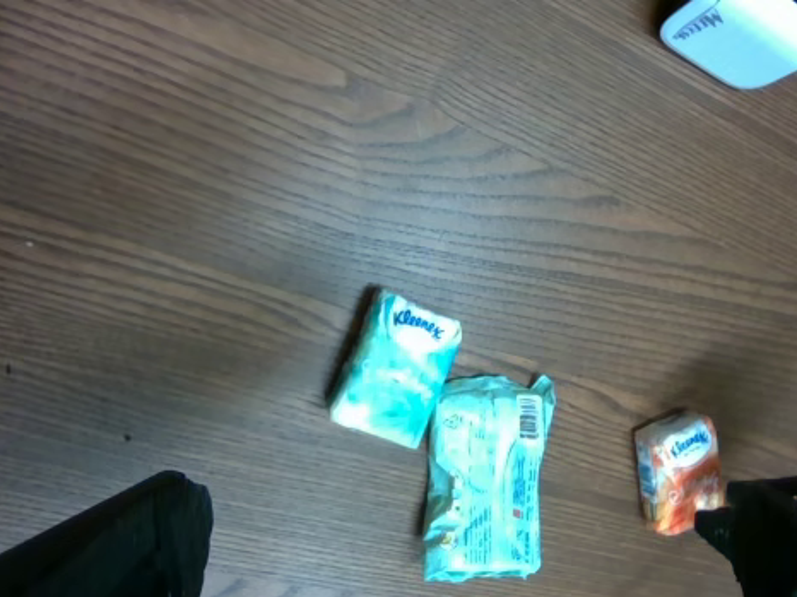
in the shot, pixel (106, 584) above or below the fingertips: Below
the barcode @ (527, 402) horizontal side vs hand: Right
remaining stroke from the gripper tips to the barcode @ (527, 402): 20.1 centimetres
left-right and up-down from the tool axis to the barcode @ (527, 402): 3.8 centimetres right, 12.3 centimetres down
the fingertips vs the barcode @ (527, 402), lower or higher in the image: Lower
